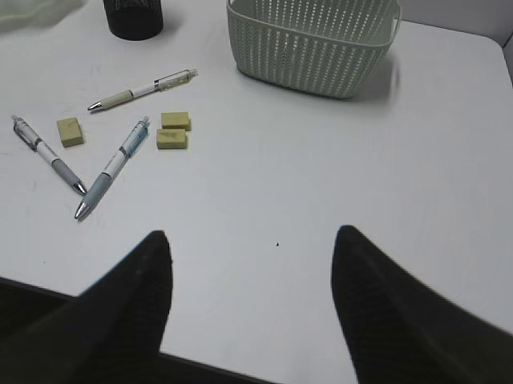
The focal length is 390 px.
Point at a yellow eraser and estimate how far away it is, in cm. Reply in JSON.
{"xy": [70, 132], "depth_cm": 42.4}
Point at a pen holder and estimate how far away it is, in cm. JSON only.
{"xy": [134, 19], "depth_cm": 53.4}
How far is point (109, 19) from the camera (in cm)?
54.5
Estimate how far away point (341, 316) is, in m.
0.114
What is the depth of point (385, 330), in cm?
8.2
